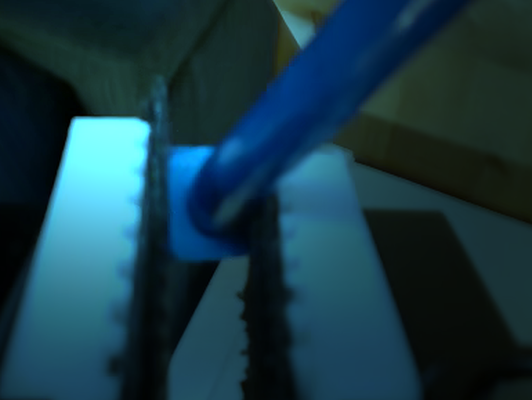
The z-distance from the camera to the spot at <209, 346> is 173.6 centimetres.
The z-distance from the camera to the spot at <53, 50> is 98.2 centimetres.
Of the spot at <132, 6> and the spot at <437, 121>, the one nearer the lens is the spot at <437, 121>.
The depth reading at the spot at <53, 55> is 99.2 centimetres.
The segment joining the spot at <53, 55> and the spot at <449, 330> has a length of 96.9 centimetres.
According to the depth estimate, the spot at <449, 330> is 8.0 centimetres from the camera.
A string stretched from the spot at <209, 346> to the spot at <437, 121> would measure 121.4 centimetres.
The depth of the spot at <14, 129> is 97.0 centimetres.
